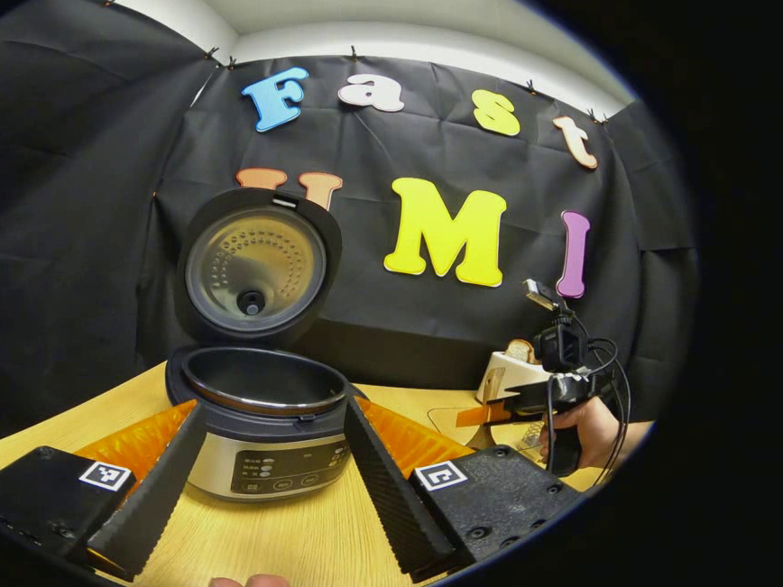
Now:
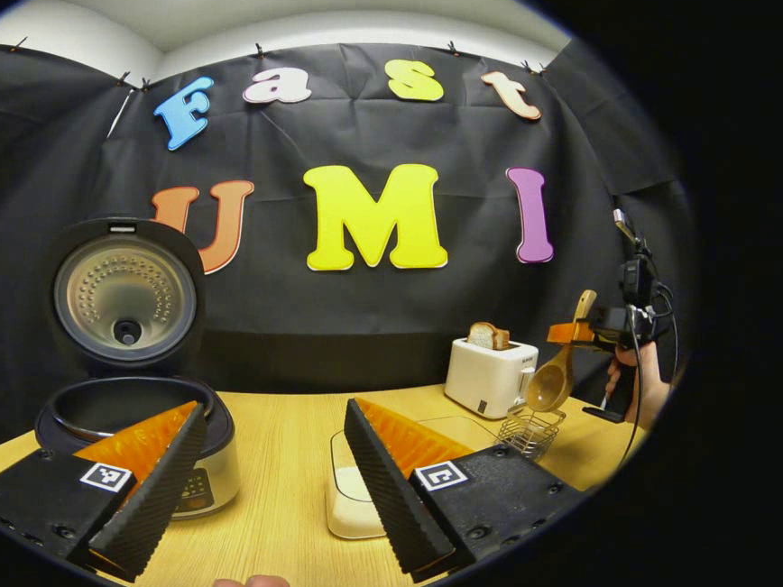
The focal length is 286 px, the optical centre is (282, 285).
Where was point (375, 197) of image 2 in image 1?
[452, 215]
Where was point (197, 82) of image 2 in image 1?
[290, 71]
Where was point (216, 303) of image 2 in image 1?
hidden
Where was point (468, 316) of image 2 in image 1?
[510, 333]
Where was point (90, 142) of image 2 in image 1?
[173, 108]
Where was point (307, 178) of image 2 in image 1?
[395, 185]
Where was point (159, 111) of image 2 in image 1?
[247, 91]
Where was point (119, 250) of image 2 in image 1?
[270, 221]
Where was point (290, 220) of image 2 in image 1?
[373, 220]
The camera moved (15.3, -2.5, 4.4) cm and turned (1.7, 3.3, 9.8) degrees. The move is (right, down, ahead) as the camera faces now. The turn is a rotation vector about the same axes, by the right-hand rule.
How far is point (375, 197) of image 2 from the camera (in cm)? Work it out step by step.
Match in image 1: (452, 215)
Lens distortion: too large to triangulate
Estimated depth ~ 63.9 cm
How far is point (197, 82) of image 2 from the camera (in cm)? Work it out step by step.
Match in image 1: (290, 71)
Lens distortion: too large to triangulate
Estimated depth ~ 81.3 cm
